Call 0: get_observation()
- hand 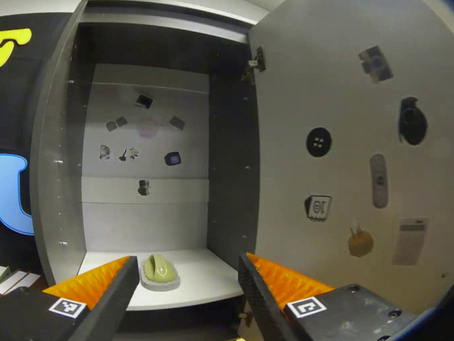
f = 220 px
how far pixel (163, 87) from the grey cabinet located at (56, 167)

18 in

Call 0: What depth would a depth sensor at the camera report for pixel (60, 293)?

3 in

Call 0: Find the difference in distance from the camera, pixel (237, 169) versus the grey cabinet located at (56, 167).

9 in

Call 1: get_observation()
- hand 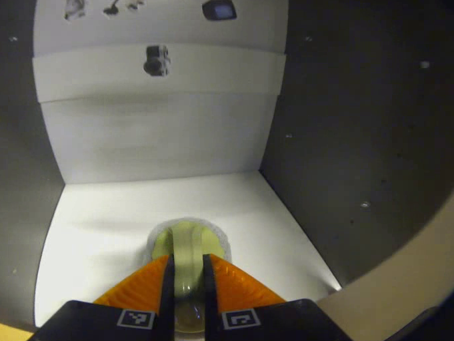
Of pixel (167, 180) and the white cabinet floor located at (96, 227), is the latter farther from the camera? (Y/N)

N

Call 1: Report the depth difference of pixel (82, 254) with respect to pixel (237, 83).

-4 in

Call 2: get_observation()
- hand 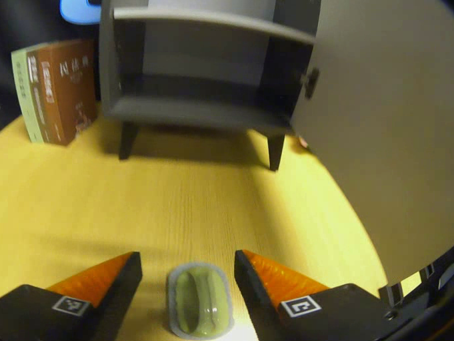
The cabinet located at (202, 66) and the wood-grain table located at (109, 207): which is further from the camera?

The cabinet

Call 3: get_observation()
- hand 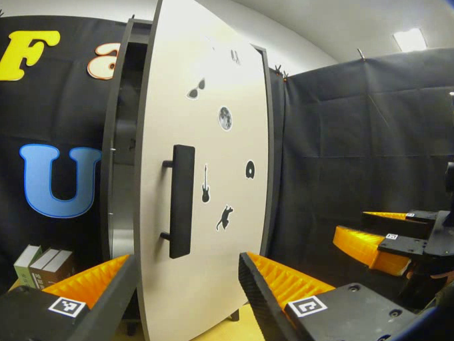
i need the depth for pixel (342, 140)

45 in

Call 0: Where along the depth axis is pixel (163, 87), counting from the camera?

23 in

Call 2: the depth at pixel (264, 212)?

15 in

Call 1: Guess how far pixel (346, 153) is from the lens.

9 in

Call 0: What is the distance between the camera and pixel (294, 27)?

10 in

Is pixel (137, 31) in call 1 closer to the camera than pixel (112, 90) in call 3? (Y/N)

Y

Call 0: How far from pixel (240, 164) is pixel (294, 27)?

13 in

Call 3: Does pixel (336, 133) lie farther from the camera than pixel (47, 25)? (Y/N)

Y

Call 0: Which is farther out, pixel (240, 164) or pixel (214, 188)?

Pixel (214, 188)

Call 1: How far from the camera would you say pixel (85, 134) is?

11 in

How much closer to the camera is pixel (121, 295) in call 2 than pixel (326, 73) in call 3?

45 in

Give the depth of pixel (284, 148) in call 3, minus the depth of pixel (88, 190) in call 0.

36 in

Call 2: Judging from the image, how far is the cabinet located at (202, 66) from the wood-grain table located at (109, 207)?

19 in

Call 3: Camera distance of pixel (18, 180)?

20 in

